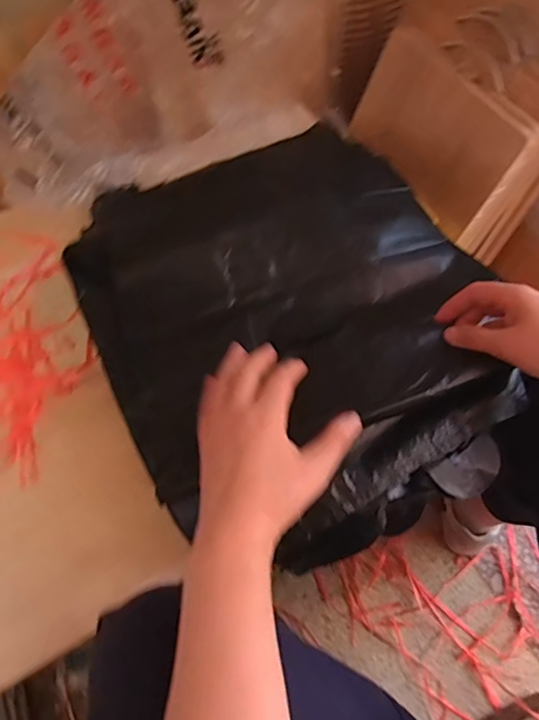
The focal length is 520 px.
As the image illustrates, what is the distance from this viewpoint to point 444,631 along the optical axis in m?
0.751

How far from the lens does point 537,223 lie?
698mm

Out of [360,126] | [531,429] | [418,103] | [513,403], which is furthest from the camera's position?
[360,126]

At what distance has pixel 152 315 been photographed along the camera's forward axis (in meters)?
0.493

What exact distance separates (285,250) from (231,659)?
13.93 inches

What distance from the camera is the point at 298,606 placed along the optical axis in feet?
2.540

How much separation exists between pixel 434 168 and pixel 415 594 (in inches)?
24.09

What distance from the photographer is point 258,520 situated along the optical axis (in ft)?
1.071

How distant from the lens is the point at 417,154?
669 mm

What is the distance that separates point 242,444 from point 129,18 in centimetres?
52.1

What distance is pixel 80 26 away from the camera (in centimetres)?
56.9

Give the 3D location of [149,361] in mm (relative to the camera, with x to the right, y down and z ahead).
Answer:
(-109, 1, 479)

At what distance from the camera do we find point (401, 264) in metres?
0.505

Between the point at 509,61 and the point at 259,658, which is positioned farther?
the point at 509,61

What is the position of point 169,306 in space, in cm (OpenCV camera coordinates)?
(-9.4, -5.1, 49.8)

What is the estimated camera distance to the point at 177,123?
26.95 inches

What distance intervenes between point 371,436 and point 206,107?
0.491 metres

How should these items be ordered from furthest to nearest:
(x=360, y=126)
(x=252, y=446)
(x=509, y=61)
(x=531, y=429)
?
(x=360, y=126) > (x=509, y=61) > (x=531, y=429) > (x=252, y=446)

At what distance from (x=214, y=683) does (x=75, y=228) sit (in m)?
0.509

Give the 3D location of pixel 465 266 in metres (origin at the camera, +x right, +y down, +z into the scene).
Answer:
(0.199, -0.094, 0.513)

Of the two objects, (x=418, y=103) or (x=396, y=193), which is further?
(x=418, y=103)

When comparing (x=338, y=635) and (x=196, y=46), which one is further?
(x=338, y=635)

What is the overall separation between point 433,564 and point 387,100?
2.246ft
